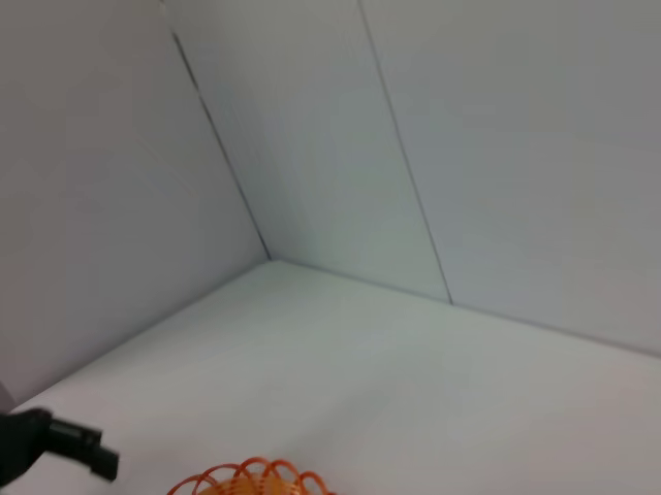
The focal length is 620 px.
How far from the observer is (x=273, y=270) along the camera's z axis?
39.57 inches

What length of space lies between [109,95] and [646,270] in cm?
72.0

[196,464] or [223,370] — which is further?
[223,370]

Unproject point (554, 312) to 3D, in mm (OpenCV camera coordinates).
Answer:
(205, 61, 595)

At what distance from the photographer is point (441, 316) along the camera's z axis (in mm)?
701

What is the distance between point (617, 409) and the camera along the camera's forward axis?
49.3 centimetres

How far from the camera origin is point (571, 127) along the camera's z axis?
0.48 metres

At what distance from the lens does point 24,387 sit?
0.86 meters

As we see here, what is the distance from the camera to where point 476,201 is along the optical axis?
60.3 centimetres

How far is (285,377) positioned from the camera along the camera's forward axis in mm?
688

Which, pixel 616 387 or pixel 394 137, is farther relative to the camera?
pixel 394 137

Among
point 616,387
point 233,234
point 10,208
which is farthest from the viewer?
point 233,234

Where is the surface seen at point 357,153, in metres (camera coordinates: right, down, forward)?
(0.023, -0.111, 0.720)

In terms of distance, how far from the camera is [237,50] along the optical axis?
0.83m

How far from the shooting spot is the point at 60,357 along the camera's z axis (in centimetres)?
88.2

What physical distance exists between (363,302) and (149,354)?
12.11 inches

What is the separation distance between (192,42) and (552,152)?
598mm

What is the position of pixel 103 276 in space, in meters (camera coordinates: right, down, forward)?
(-0.338, 0.040, 0.910)

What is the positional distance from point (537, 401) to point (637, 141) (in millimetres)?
226

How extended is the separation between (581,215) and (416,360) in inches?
8.78

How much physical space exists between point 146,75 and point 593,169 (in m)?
0.66

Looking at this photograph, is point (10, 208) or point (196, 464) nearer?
point (196, 464)

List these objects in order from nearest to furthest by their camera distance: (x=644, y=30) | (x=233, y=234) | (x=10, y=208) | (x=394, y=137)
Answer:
1. (x=644, y=30)
2. (x=394, y=137)
3. (x=10, y=208)
4. (x=233, y=234)
